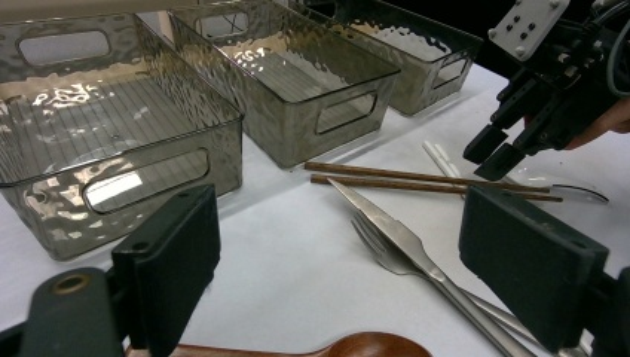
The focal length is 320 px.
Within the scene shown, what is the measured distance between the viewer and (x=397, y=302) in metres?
0.237

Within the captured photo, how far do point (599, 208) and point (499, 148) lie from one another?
0.509 feet

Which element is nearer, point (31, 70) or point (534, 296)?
point (534, 296)

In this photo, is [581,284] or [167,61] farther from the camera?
[167,61]

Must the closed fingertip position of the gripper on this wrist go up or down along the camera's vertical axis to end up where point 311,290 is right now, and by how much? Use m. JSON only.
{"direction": "down", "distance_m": 0.074}

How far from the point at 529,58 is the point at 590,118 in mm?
63

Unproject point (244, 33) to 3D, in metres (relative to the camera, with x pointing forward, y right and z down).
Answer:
(0.489, -0.107, -0.221)

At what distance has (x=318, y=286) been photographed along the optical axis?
0.786 feet

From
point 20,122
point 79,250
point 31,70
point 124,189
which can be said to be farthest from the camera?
point 31,70

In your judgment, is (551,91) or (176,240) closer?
(176,240)

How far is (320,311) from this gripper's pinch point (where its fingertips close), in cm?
14.1

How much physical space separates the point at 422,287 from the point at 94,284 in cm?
23.6

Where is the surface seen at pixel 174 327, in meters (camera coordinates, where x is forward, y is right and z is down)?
(0.069, -0.030, 0.032)

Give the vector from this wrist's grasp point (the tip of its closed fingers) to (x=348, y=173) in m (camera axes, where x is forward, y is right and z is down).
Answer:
(0.213, 0.024, -0.013)

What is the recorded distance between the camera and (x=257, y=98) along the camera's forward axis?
1.005ft

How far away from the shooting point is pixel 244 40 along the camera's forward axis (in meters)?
0.493

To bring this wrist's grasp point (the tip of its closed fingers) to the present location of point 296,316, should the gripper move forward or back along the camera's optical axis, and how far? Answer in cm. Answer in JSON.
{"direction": "forward", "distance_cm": 10.8}

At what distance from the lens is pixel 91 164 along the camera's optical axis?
193mm

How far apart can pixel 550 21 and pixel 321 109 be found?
181mm

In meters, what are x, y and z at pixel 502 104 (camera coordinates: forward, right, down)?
(0.310, 0.182, -0.072)

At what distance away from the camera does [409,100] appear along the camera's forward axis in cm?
41.4

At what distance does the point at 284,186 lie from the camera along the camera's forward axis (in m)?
0.309

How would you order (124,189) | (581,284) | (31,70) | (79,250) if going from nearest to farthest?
1. (581,284)
2. (79,250)
3. (124,189)
4. (31,70)

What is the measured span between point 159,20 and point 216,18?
0.075m

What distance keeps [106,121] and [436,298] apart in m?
0.363

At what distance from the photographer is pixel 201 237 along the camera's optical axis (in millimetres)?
82

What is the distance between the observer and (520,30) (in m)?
0.243
